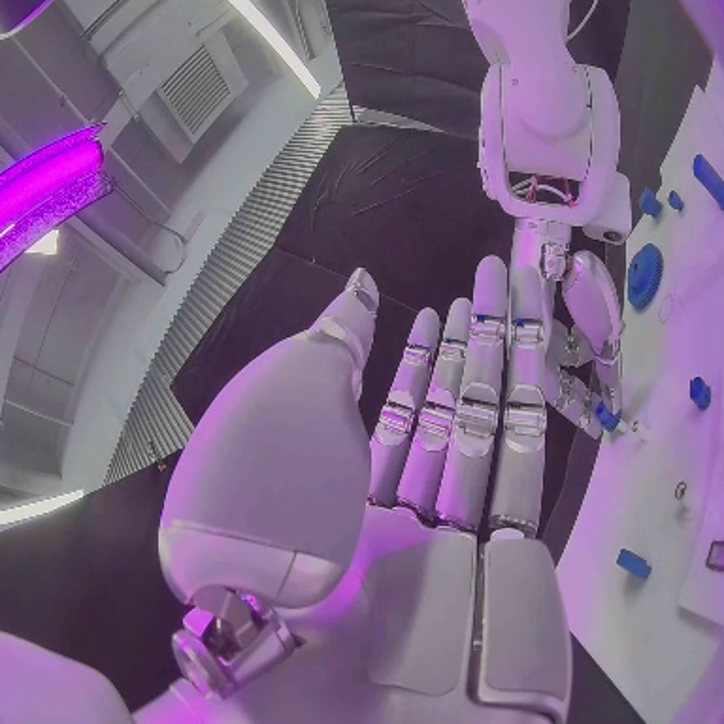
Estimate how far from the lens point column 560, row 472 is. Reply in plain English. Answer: Somewhere near 0.59 m.
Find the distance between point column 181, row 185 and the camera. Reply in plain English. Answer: Somewhere near 1.55 m.
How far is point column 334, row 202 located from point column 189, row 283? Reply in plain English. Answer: Straight line: 0.93 m.
